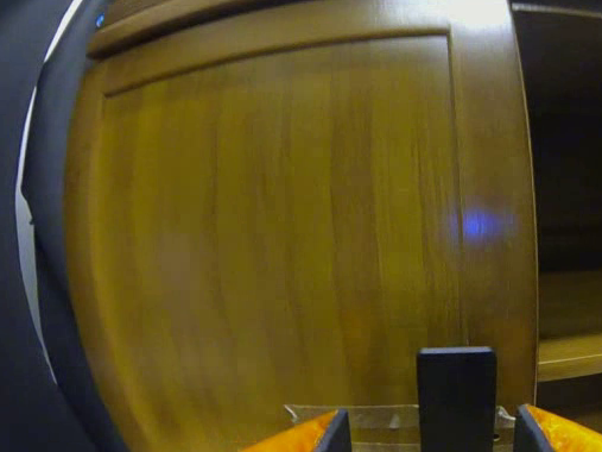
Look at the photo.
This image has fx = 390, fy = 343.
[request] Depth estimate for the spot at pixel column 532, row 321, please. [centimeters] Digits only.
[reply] 12.8
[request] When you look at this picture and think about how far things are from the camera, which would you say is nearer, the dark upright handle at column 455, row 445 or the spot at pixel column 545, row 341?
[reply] dark upright handle at column 455, row 445
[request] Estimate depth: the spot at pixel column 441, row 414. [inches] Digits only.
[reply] 4.9
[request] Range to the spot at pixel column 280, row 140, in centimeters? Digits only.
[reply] 16.6
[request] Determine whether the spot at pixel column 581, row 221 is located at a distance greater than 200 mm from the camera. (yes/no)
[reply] yes
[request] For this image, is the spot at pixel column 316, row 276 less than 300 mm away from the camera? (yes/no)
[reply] yes
